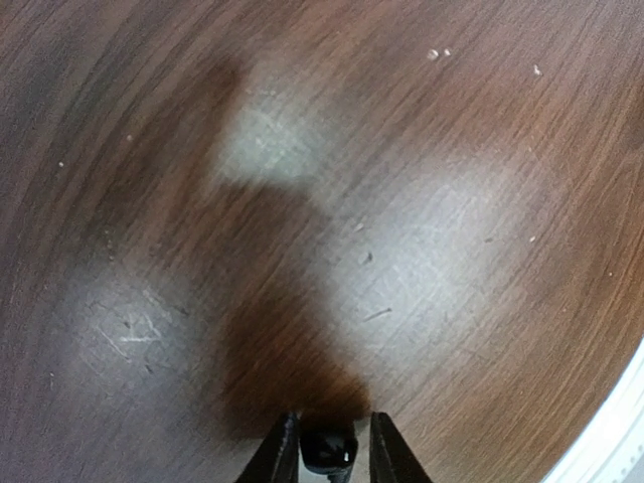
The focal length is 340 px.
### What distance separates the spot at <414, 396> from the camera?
10.2 cm

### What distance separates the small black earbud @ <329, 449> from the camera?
8.8 cm

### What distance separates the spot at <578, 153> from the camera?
10.2 cm

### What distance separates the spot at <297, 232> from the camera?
8.7 cm

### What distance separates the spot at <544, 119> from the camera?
9.7 cm

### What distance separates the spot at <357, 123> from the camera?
8.6 cm

